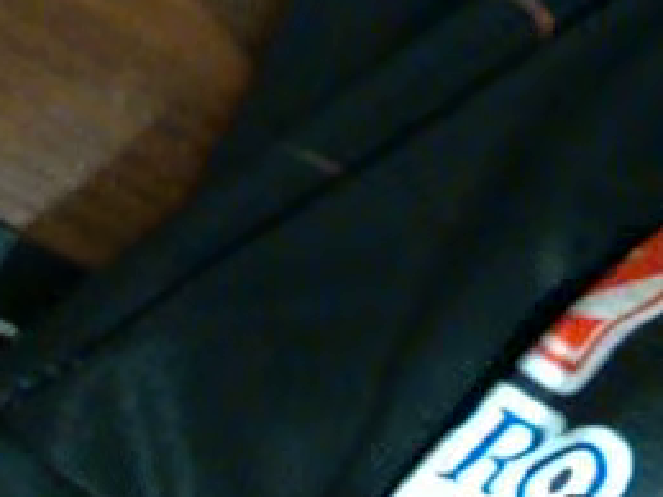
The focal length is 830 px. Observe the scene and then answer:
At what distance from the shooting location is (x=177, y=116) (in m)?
0.081

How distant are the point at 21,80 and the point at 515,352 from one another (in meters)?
0.062

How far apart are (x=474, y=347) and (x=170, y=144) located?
0.041 meters

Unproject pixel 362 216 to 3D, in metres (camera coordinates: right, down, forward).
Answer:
(0.003, -0.003, 0.086)

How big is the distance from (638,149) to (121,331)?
0.057 meters

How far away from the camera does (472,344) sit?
96mm

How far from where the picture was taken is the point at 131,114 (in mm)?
80

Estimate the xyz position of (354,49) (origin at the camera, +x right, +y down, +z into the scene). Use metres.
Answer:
(0.002, -0.019, 0.082)

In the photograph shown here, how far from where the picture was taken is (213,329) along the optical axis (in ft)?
0.280

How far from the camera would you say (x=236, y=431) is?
0.090 metres

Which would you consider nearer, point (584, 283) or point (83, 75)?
point (83, 75)

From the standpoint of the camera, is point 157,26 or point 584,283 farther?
point 584,283

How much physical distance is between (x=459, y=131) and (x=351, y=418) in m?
0.033

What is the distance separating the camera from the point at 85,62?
76mm

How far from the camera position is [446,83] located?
8.4cm

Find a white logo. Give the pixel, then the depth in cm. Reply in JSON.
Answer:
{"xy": [513, 480], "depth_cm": 10.5}

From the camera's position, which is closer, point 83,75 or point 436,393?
point 83,75

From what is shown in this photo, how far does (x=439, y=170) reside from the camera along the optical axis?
0.087 meters
